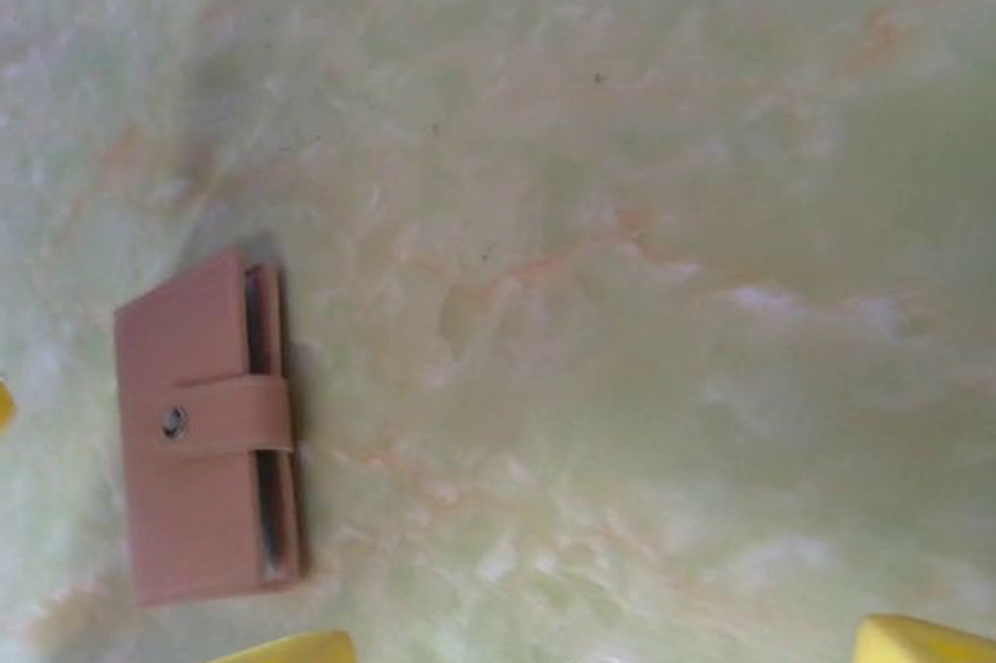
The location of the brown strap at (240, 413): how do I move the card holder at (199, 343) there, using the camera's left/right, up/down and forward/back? Right: 0.8 in, down: 0.8 in, back: 0.6 in
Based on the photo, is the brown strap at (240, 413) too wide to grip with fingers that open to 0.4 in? Yep
